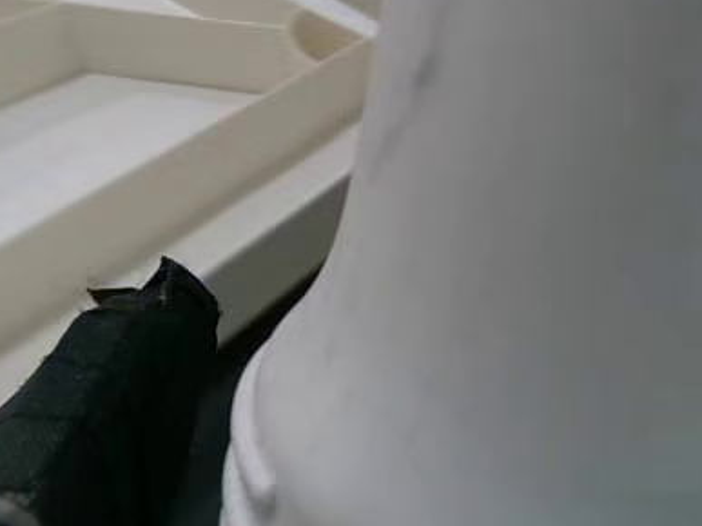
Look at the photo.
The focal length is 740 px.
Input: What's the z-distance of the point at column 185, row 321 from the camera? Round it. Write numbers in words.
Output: Four inches
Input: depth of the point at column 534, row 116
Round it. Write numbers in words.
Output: Two inches
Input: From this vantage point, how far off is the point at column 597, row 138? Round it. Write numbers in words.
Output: Two inches
